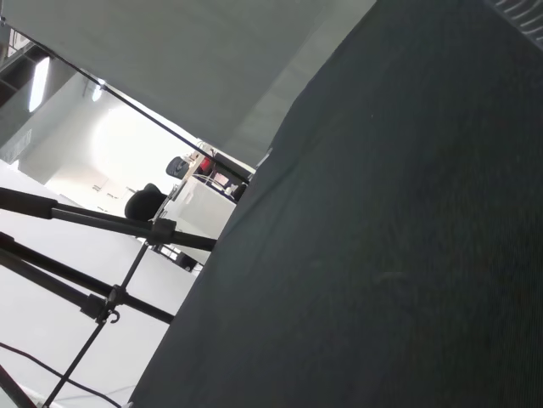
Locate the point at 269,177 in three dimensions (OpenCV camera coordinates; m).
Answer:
(-0.006, -0.036, 0.663)

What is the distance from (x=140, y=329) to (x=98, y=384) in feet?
0.87

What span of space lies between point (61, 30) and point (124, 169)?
5952mm

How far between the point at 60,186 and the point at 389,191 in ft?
26.30

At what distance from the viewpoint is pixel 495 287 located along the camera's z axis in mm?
156

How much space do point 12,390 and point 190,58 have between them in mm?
1529

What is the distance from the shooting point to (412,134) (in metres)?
0.29

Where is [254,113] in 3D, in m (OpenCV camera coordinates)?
(-0.083, -0.385, 2.181)

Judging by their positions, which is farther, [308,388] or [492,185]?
[308,388]

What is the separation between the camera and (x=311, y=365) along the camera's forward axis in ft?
0.77

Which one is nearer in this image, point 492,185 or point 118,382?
point 492,185

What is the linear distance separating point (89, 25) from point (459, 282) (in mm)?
2101

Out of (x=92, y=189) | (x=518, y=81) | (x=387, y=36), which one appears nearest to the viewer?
(x=518, y=81)

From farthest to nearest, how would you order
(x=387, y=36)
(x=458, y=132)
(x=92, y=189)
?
(x=92, y=189)
(x=387, y=36)
(x=458, y=132)

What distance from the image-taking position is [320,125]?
1.845 ft

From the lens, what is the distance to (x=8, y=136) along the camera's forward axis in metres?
7.30

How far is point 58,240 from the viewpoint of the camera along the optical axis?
2.28m

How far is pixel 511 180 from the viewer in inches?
7.16

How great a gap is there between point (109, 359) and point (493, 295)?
2.07m

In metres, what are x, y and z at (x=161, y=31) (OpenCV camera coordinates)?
(-0.422, -0.652, 1.966)

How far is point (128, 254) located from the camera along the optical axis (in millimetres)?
2476

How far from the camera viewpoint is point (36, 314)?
1.96 meters

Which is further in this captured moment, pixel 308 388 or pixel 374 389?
pixel 308 388
